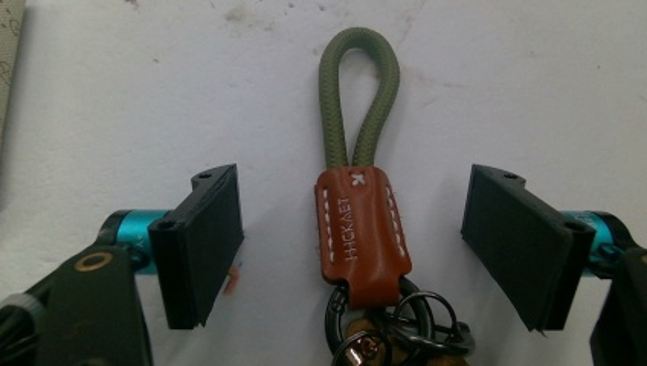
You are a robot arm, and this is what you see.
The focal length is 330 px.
- Camera-to-spot at pixel column 536, row 115 range?
- The depth is 12.4 cm.
- Camera-to-spot at pixel column 417, row 96 range?
- The depth is 12.7 cm.
- Camera-to-spot at pixel column 382, row 310 range?
- The depth is 8.7 cm.
- Camera-to-spot at pixel column 441, row 270 range?
- The depth is 9.8 cm.
- Camera-to-spot at pixel column 551, row 60 range?
- The depth is 13.6 cm.
- Camera-to-spot at pixel column 226, row 81 range?
- The depth is 12.9 cm.
- What depth does the camera see the spot at pixel column 60, row 58 at?
- I'd say 13.4 cm.
- Judging from the image, how far is the spot at pixel column 536, row 115 from the spot at pixel column 382, row 310?
- approx 9.5 cm
